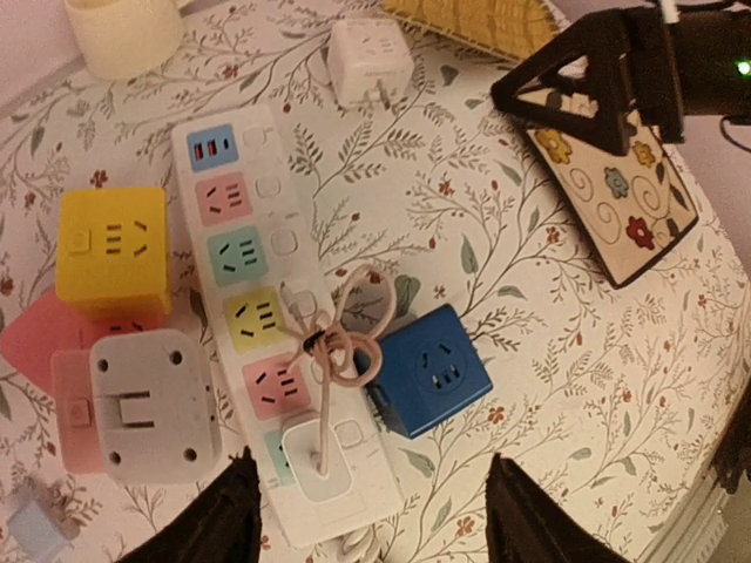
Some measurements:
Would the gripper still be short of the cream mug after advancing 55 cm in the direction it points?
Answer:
no
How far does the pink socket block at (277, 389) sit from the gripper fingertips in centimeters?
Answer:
Close to 14.4 cm.
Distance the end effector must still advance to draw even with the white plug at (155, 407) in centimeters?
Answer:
4.1 cm.
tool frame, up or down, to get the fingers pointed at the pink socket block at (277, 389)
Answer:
Shift down.
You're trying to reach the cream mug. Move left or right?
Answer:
My answer: left.
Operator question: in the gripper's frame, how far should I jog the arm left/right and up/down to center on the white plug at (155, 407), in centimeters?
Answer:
It's 8.8 cm left and 2.1 cm down.
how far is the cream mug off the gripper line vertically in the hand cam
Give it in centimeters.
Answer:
Shift 15.8 cm up to line up.
